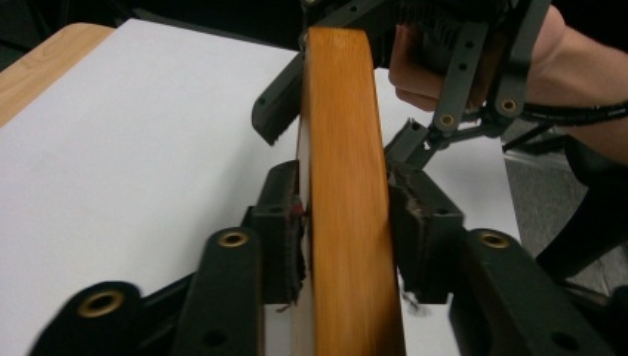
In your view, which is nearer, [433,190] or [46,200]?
[433,190]

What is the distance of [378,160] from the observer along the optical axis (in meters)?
0.093

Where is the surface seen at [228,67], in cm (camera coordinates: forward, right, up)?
(40.1, -10.7, 13.8)

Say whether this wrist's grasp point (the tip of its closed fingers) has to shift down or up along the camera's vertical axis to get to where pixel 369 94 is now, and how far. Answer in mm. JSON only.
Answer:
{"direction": "up", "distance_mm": 34}

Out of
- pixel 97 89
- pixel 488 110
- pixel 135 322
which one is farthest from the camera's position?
pixel 97 89

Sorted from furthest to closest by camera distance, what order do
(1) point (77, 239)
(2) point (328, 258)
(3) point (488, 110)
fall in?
(1) point (77, 239)
(3) point (488, 110)
(2) point (328, 258)

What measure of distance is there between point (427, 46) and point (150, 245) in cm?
24.1

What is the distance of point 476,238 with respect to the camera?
2.77 inches

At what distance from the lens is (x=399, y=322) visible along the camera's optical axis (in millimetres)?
76

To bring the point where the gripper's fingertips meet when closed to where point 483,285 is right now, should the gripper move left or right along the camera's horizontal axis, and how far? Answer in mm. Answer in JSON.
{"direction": "right", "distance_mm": 22}

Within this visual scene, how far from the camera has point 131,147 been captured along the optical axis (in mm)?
310

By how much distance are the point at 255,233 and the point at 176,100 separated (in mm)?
329

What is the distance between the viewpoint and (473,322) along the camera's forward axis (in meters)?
0.067

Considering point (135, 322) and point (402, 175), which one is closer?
point (135, 322)

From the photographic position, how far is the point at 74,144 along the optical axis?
305 millimetres

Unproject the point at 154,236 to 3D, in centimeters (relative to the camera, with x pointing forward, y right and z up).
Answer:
(25.9, -12.9, -4.7)

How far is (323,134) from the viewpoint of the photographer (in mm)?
95

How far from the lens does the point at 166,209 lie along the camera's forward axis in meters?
0.274

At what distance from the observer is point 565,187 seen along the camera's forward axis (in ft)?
4.008

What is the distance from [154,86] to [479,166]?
0.370m

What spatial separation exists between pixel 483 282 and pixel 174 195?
27.2 centimetres

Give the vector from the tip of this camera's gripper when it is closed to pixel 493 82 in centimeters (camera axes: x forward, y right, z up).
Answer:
(1.2, 6.1, 4.5)

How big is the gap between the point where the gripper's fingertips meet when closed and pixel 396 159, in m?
0.031

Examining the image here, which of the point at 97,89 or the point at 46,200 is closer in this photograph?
the point at 46,200

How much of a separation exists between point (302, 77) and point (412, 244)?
3.82 inches

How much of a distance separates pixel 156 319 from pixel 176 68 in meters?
0.388

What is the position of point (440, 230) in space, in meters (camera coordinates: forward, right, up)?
(0.074, 0.029, -0.012)
